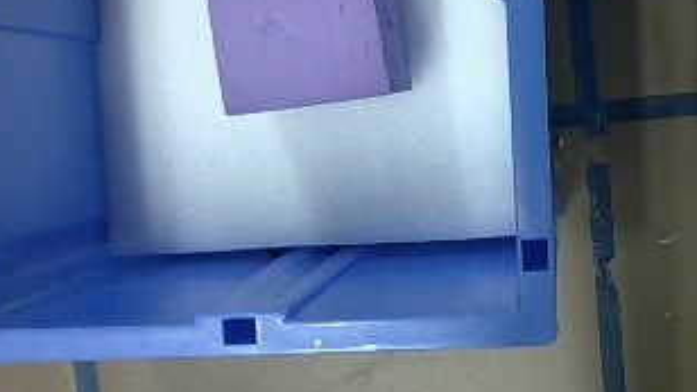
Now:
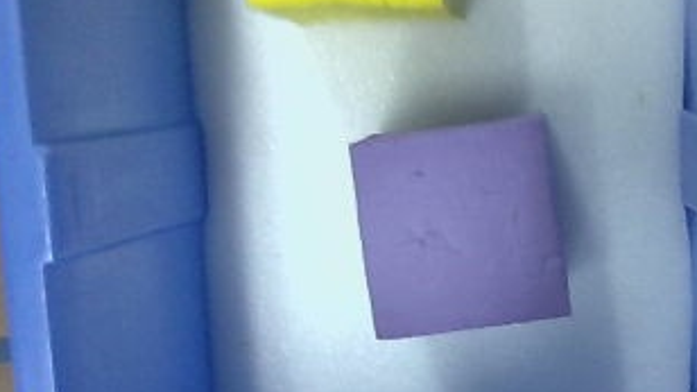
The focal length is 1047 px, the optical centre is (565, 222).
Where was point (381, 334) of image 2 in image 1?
[229, 110]
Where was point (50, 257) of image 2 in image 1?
out of view
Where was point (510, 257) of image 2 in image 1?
[336, 40]
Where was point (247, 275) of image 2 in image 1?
[136, 88]
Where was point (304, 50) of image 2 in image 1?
out of view
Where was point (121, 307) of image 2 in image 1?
[10, 82]
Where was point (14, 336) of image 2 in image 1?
out of view
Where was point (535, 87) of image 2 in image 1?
out of view
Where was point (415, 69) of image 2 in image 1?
out of view
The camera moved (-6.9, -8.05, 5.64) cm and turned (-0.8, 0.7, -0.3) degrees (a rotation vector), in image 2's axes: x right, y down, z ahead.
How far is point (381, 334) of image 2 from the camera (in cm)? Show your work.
In image 1: (229, 110)
Lens distortion: small
Corrected for the turn = (229, 110) rotated by (0.8, -0.7, 0.3) degrees = (215, 93)
Shift in y = 93 - 334 = -241 px
Pixels from centre = 93 - 222 = -129 px
Depth = (focal length * move down - pixels from centre * move ahead) / shift = (1047 * (-8.05) - (-129) * 5.64) / (-241) = (-8428.35 - (-727.56)) / (-241) = -7700.79 / (-241) = 32.0 cm
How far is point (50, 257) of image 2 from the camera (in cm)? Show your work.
In image 1: out of view, so can't triangulate
Estimated depth: about 27.1 cm
